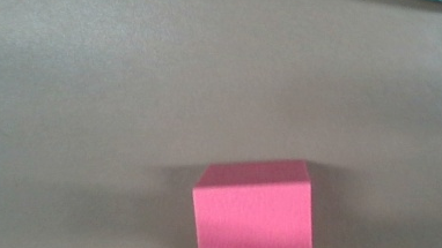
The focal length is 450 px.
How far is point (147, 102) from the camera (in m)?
0.275
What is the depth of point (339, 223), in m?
0.286
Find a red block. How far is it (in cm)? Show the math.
Location: (253, 227)
Edges: (196, 232), (312, 227)
Apparent size = √((312 - 196)² + (232 - 227)²) = 116 px
Actual size ≈ 5.9 cm
Depth = focal length · actual size / apparent size = 450 · 5.9 / 116 = 22.9 cm
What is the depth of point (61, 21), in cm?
26.7
